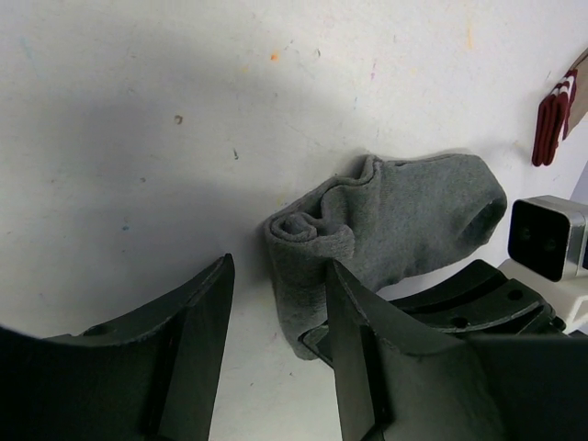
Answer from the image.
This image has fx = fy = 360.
- distance between the grey sock at <413, 216> and the small roll at <308, 230> (cm): 9
- closer one (the grey sock at <413, 216>, the surface at <105, 39>): surface at <105, 39>
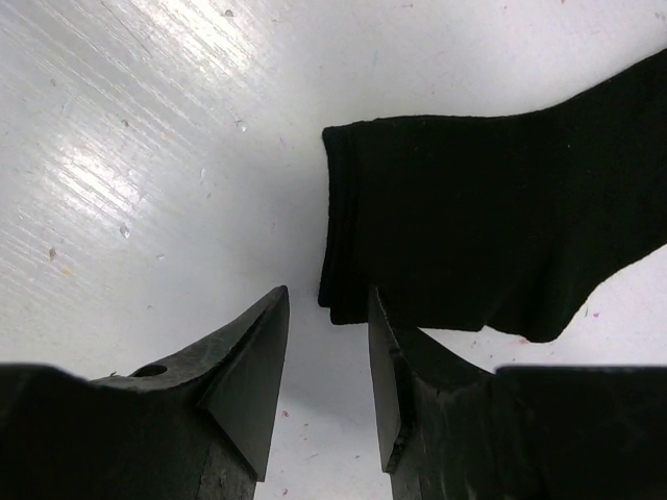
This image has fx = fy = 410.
- distance between the surface at <292, 183> and the black sock at <490, 229> (cm): 8
- closer one (the surface at <199, 381>, the black sock at <490, 229>): surface at <199, 381>
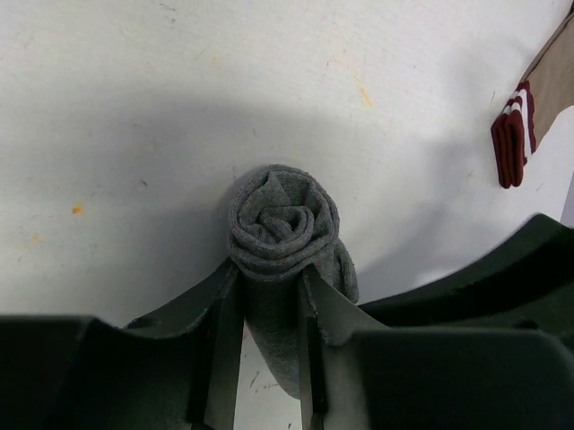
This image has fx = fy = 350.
- distance between the surface at <456, 283> and the grey sock at <285, 220> (cm): 9
- closer one (the surface at <90, 102>, the grey sock at <285, 220>): surface at <90, 102>
